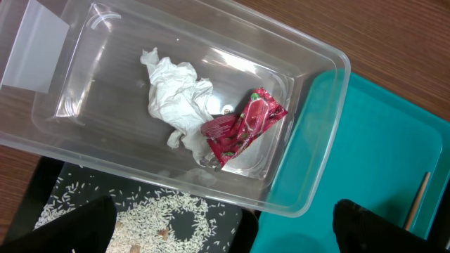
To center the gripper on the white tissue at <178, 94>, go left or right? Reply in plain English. Horizontally, the white tissue at <178, 94> is offset from the gripper to the left.
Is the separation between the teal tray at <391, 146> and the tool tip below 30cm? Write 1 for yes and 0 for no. 0
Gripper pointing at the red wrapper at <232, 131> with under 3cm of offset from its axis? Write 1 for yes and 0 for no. 0
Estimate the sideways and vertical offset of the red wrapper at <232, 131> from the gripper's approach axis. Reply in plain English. In the gripper's own frame, pointing the fingers straight at the red wrapper at <232, 131> calls for a shift of 0.3in right and 2.3in down.
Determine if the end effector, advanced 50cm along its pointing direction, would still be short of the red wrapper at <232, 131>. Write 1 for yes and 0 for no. 0
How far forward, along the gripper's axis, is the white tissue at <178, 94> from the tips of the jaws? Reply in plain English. In the pointing direction, the distance still to close between the jaws and the white tissue at <178, 94> is 7.1in.
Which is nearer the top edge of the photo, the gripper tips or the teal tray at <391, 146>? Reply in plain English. The teal tray at <391, 146> is nearer the top of the photo than the gripper tips.
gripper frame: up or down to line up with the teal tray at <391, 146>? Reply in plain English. For pointing at the teal tray at <391, 146>, the required vertical shift in the gripper frame is down.
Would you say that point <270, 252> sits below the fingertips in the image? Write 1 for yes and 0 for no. 1.
